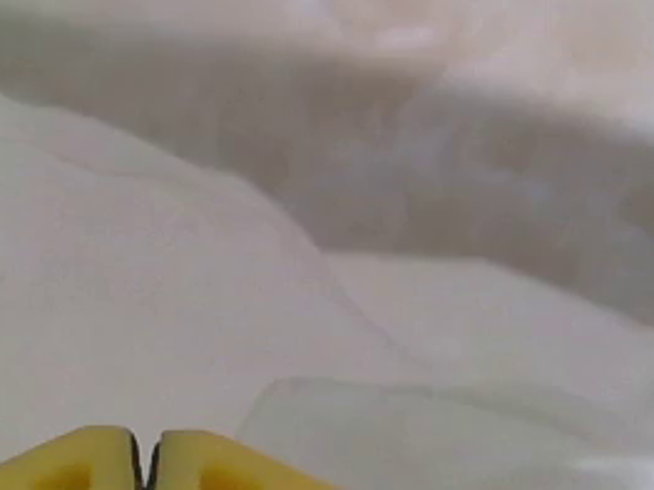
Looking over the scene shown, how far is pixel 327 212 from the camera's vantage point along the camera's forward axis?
23.7 centimetres

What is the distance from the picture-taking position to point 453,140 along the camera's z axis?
0.803 feet

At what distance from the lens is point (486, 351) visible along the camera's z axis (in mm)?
244

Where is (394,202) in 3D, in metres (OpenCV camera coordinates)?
(0.015, -0.010, 0.241)

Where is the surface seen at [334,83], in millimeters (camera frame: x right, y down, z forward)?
(2, -39, 238)

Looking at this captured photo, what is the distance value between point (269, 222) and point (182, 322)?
3.1 centimetres

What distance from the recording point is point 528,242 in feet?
0.81

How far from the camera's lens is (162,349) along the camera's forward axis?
22.4cm

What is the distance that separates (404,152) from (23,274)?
95mm

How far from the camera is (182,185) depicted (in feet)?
0.75

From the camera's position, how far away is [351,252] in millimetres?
238

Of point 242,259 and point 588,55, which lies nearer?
point 242,259

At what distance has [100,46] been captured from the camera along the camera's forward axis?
0.23 m

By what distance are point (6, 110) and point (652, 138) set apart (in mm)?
158

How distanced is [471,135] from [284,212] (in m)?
0.05

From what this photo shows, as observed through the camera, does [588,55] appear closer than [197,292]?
No
